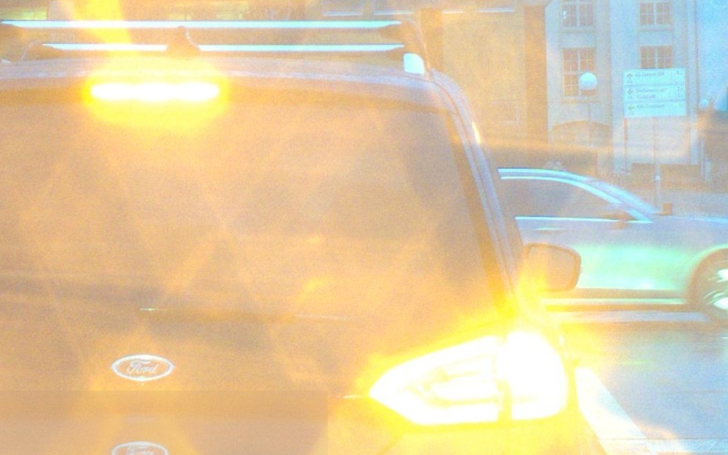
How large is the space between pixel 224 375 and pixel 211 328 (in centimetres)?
10

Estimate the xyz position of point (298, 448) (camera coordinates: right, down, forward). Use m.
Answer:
(-0.13, 0.43, 4.77)

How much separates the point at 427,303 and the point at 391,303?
0.07 meters

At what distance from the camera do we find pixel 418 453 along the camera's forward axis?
4.73 m

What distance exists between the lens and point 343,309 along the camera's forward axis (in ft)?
15.6

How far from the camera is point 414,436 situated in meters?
4.78

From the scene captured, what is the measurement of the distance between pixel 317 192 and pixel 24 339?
0.63m

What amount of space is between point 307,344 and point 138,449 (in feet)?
1.27

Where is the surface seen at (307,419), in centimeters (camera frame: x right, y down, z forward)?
(-11, 37, 473)

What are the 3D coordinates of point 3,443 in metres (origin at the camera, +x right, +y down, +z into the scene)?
(-0.68, 0.41, 4.71)

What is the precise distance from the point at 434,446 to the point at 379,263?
0.37 meters

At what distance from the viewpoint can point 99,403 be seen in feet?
15.6

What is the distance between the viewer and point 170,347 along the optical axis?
4.76 metres

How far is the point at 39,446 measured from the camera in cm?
477

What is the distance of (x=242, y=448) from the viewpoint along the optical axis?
15.6 ft

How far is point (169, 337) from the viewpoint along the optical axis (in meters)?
4.76

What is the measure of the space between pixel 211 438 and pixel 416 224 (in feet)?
1.88

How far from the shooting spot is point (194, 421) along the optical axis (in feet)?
15.6
